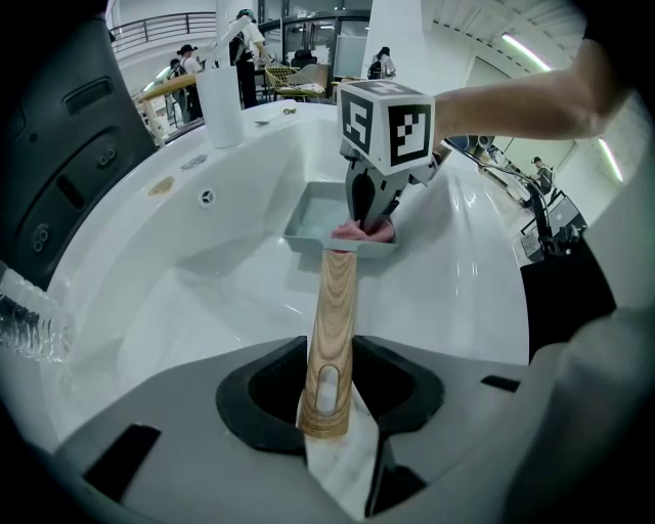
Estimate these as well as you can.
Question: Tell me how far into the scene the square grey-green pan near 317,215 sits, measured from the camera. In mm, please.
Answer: 309

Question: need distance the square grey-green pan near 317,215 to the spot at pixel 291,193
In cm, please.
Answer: 9

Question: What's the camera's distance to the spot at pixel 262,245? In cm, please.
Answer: 27

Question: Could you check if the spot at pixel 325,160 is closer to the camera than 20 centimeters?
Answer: No

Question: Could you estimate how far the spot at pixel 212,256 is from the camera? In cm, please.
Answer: 20

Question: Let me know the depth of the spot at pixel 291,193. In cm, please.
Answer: 33

